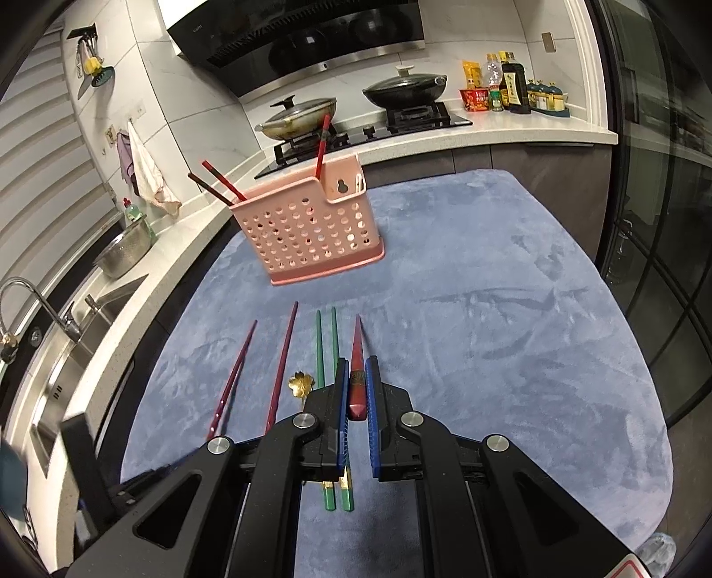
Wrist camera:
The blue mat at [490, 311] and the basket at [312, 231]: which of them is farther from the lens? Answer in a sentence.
Of the blue mat at [490, 311] and the basket at [312, 231], the one farther from the camera is the basket.
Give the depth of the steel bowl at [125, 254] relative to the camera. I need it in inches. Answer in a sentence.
The steel bowl at [125, 254] appears at a camera distance of 25.7 in.
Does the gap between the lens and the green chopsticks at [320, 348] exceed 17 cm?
Yes.
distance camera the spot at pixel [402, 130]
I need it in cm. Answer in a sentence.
Seen from the camera, the spot at pixel [402, 130] lies at a depth of 75.7 cm.
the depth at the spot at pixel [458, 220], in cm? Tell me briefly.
The depth of the spot at pixel [458, 220] is 40.8 cm.
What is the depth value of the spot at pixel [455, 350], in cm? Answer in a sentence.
The estimated depth of the spot at pixel [455, 350] from the camera is 25.5 cm.
